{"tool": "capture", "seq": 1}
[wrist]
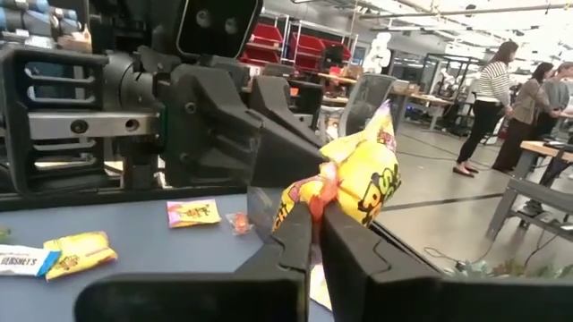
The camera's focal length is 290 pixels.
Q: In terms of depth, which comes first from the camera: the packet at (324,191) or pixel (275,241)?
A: pixel (275,241)
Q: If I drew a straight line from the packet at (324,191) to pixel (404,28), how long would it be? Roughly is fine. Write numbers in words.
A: five thousand nine hundred twenty-nine millimetres
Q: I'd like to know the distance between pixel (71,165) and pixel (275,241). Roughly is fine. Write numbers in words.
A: one hundred seven millimetres
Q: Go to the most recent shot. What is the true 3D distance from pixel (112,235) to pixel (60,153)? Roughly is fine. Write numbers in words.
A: three hundred thirty-five millimetres
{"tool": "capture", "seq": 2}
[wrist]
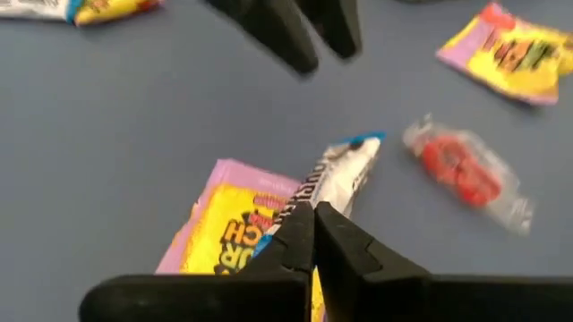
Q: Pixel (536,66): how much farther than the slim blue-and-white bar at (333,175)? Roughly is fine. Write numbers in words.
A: sixty millimetres
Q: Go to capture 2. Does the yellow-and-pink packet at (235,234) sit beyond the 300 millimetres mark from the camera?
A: no
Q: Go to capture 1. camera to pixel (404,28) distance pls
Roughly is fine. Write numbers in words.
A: five thousand one hundred nineteen millimetres
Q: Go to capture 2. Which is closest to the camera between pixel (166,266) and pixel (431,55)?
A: pixel (166,266)
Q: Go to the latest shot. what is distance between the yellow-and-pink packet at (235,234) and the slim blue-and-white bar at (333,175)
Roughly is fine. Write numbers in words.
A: fifty-five millimetres
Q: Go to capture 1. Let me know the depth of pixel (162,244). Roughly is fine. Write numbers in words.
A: three hundred ninety-nine millimetres
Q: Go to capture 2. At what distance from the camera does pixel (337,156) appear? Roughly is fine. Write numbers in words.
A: one hundred forty-eight millimetres
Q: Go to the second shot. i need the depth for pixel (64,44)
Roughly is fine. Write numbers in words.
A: two hundred twenty millimetres
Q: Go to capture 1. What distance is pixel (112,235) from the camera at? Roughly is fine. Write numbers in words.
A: three hundred ninety-seven millimetres
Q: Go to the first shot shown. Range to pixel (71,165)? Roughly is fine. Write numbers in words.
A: one hundred twenty-five millimetres
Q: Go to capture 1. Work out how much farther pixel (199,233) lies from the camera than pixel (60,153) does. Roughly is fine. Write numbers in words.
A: three hundred sixteen millimetres
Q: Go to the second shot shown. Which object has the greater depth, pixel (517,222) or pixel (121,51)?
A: pixel (121,51)
